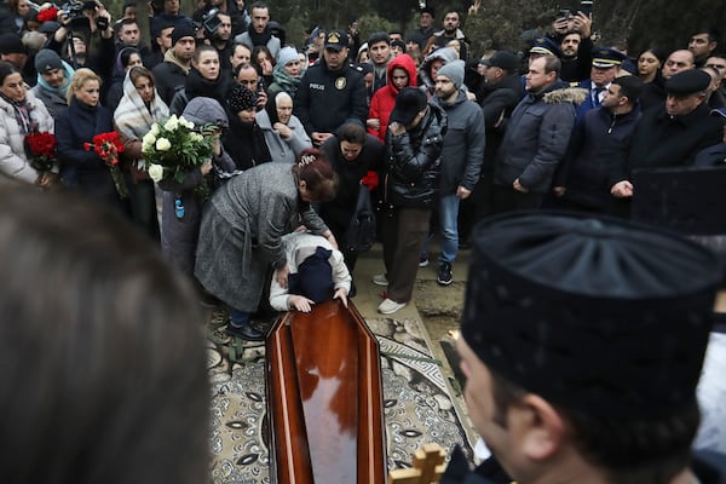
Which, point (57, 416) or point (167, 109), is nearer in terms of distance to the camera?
point (57, 416)

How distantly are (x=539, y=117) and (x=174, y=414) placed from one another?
4722 millimetres

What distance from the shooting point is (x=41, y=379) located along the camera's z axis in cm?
45

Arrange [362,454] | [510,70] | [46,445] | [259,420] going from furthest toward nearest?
[510,70]
[259,420]
[362,454]
[46,445]

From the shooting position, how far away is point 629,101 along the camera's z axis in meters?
4.57

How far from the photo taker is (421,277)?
18.5ft

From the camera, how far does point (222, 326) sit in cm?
456

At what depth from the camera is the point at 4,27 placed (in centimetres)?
672

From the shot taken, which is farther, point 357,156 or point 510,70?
point 510,70

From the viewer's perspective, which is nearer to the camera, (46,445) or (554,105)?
(46,445)

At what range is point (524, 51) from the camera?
7984 millimetres

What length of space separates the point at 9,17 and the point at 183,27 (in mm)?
2829

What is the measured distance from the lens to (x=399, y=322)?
4.78 metres

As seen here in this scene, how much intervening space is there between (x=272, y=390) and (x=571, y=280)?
2.39 m

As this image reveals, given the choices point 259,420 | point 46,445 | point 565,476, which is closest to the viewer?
point 46,445

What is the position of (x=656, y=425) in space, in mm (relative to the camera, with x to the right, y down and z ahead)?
(459, 287, 926)

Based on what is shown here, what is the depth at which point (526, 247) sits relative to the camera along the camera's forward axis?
1031 millimetres

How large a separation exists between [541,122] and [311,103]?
2.10m

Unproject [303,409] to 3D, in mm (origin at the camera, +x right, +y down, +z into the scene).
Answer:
(-295, 826, 2920)

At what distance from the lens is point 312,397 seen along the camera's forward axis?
9.79 ft

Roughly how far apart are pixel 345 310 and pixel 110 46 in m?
4.16

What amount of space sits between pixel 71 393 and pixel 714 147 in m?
4.42

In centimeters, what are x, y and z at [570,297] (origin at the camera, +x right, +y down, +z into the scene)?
(32, 8, 91)
